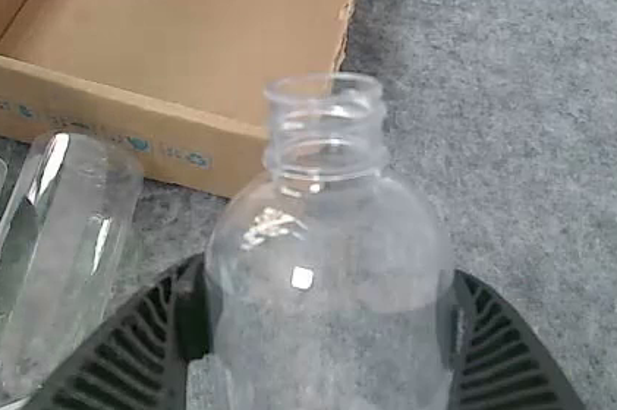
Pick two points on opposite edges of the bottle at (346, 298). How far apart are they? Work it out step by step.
Real size ≈ 4.3 cm
Edges: (212, 306), (450, 292)
Size in pixels = √((450 - 212)² + (306 - 292)²) = 238 px
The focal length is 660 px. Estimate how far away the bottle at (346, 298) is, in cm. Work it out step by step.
Depth = focal length × real size / size in pixels = 660 × 4.3 / 238 = 11.9 cm
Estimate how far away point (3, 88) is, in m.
0.25
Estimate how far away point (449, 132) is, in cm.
31.1
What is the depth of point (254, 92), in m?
0.31
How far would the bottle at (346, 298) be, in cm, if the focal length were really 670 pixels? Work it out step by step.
Depth = focal length × real size / size in pixels = 670 × 4.3 / 238 = 12.1 cm
